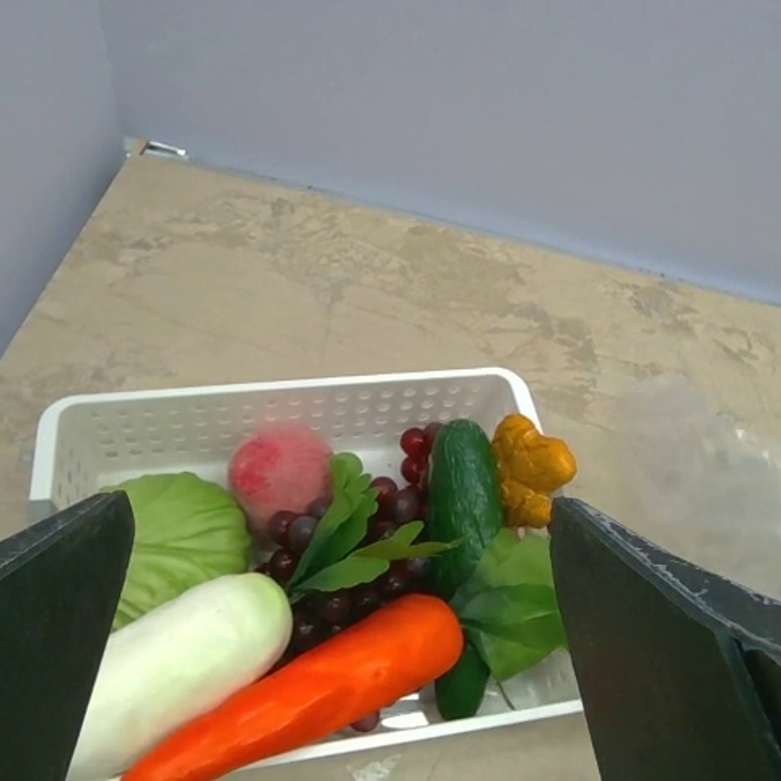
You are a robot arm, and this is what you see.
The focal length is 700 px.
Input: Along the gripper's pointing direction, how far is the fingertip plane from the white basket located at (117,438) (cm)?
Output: Roughly 19.2cm
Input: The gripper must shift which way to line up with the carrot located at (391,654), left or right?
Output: Right
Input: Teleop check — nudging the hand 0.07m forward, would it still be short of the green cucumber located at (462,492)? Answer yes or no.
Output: Yes
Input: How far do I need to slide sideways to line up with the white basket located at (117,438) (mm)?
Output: Left by 153mm
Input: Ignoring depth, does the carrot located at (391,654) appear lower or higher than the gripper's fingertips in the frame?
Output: Lower
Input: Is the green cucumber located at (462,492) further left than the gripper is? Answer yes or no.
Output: No
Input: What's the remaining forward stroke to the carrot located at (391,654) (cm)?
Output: Roughly 5.3cm
